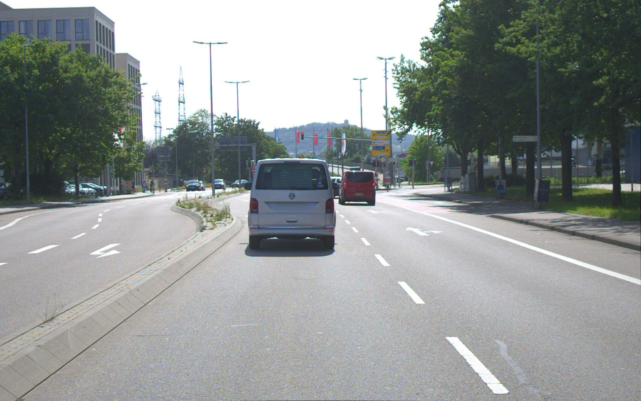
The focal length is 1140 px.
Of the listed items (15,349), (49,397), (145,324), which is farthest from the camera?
(145,324)

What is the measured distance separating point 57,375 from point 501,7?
50.3 m

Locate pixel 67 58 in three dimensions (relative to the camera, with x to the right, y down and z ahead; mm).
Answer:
(-16544, -9023, 75509)

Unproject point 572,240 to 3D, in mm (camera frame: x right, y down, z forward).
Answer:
(6194, 1061, 27881)

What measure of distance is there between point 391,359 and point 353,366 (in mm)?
478

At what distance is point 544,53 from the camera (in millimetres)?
50108

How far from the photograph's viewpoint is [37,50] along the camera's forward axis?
3082 inches

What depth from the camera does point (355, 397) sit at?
320 inches

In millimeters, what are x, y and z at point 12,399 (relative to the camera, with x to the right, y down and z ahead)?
(-2049, 1348, 7667)

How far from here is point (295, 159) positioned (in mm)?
23458

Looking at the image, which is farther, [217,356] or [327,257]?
[327,257]

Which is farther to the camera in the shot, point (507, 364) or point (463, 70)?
point (463, 70)

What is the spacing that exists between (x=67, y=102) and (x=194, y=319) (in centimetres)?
6572

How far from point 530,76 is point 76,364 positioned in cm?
4845

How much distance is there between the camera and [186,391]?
8.23 m

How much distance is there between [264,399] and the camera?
8.05 meters

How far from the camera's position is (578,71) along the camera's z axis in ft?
160

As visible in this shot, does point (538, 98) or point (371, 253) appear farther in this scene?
point (538, 98)

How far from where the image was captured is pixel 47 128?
7463cm

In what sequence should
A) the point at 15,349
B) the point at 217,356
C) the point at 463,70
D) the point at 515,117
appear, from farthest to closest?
1. the point at 515,117
2. the point at 463,70
3. the point at 217,356
4. the point at 15,349

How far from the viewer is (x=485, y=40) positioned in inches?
2307

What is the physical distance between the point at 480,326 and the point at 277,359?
3.02 metres

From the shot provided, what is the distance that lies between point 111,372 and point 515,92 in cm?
5228
